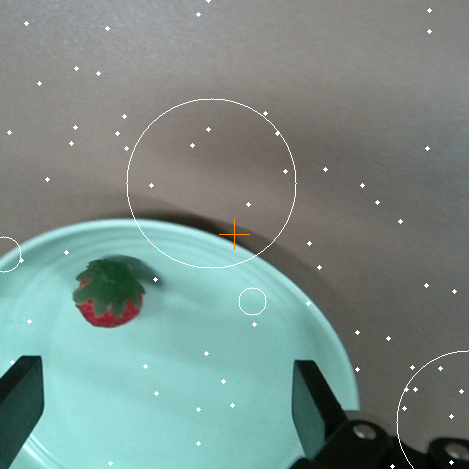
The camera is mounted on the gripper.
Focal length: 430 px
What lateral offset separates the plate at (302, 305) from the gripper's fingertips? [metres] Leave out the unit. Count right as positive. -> 0.055
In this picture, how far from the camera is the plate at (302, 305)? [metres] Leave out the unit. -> 0.177
